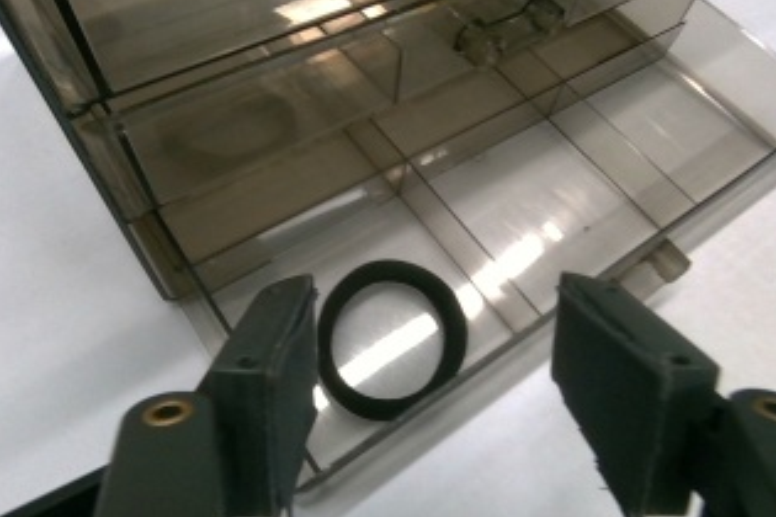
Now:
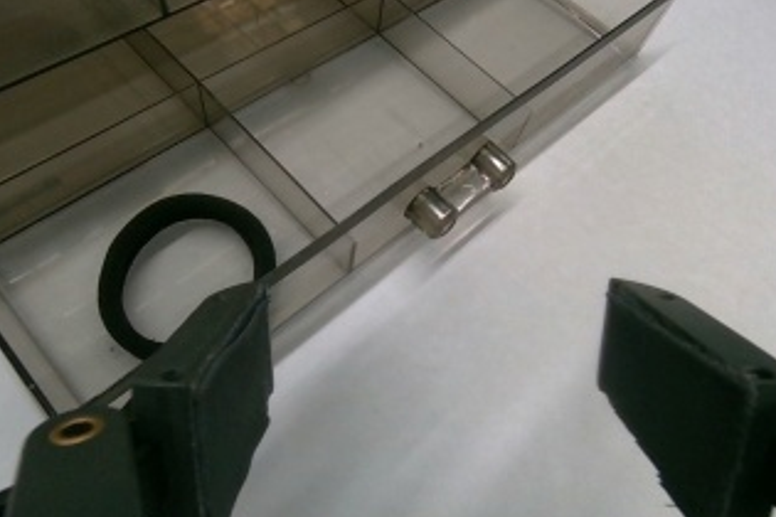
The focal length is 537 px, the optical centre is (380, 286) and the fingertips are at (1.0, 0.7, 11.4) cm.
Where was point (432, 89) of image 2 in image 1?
[595, 174]
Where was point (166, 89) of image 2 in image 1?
[370, 168]
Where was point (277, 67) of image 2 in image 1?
[463, 147]
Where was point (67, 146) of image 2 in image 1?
[291, 213]
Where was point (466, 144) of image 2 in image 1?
[647, 244]
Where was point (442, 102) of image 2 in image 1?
[605, 187]
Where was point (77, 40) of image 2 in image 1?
[307, 129]
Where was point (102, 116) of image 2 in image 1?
[319, 189]
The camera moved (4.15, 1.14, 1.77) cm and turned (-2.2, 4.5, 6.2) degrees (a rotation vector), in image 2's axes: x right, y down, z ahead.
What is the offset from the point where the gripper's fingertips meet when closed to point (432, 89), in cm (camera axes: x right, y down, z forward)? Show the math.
Same point in image 1: (595, 174)
Lens distortion: small
With the camera's turn undone = (595, 174) rotated by (2.2, -4.5, -6.2) degrees = (535, 136)
Parallax in x = 535 − 432 = 103 px
Pixels from centre = 535 − 380 = 155 px
Depth = (focal length × move right − pixels from centre × move ahead) / parallax = (537 × 4.15 − 155 × 1.77) / 103 = (2228.55 − 274.35) / 103 = 1954.2 / 103 = 19.0 cm
Right of the camera = (x − centre x) × depth / focal length = (432 − 380) × 19.0 / 537 = 1.8 cm
Down from the camera = (y − centre y) × depth / focal length = (89 − 286) × 19.0 / 537 = -7.0 cm
From the fingertips = (right, down, depth) − fingertips = (1.8, -7.0, 19.0) − (1.0, 0.7, 11.4) = (0.8, -7.7, 7.6) cm
Would the fingertips close on that exact spot? no
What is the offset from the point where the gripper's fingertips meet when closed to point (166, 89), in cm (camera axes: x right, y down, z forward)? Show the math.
Same point in image 1: (370, 168)
Lens distortion: small
With the camera's turn undone = (370, 168) rotated by (2.2, -4.5, -6.2) degrees = (313, 150)
Parallax in x = 313 − 166 = 147 px
Pixels from centre = 313 − 380 = -67 px
Depth = (focal length × move right − pixels from centre × move ahead) / parallax = (537 × 4.15 − (-67) × 1.77) / 147 = (2228.55 − (-118.59)) / 147 = 2347.14 / 147 = 16.0 cm
Right of the camera = (x − centre x) × depth / focal length = (166 − 380) × 16.0 / 537 = -6.4 cm
Down from the camera = (y − centre y) × depth / focal length = (89 − 286) × 16.0 / 537 = -5.9 cm
From the fingertips = (right, down, depth) − fingertips = (-6.4, -5.9, 16.0) − (1.0, 0.7, 11.4) = (-7.4, -6.6, 4.6) cm
Would the fingertips close on that exact spot? no
